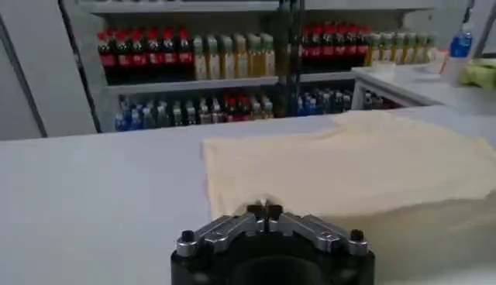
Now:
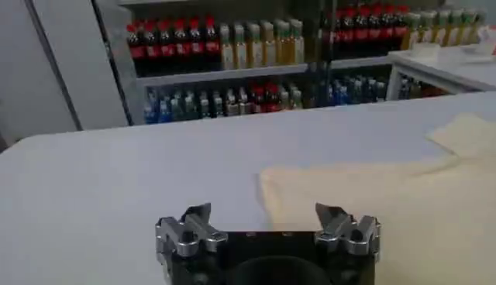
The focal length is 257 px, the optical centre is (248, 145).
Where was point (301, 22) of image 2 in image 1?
[271, 37]
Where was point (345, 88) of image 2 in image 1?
[314, 100]
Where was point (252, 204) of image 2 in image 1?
[209, 206]
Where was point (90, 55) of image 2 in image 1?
[59, 61]
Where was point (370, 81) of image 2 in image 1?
[337, 94]
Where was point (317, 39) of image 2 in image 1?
[286, 54]
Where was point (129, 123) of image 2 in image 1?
[98, 131]
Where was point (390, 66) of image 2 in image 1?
[353, 80]
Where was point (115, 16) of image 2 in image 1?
[86, 24]
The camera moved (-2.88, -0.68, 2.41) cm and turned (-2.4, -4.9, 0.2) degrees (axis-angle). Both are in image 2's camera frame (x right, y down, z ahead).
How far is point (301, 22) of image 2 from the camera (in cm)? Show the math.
Match in image 1: (271, 37)
Lens distortion: small
Without the rotation = (271, 37) rotated by (2.4, 4.9, -0.2) degrees = (294, 23)
Parallax in x = 294 − 301 = -7 px, too small to triangulate
Estimated depth ≈ 124.6 cm
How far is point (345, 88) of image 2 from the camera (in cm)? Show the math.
Match in image 1: (314, 100)
Lens distortion: small
Without the rotation = (314, 100) rotated by (2.4, 4.9, -0.2) degrees = (339, 87)
Parallax in x = 339 − 345 = -6 px, too small to triangulate
Estimated depth ≈ 140.0 cm
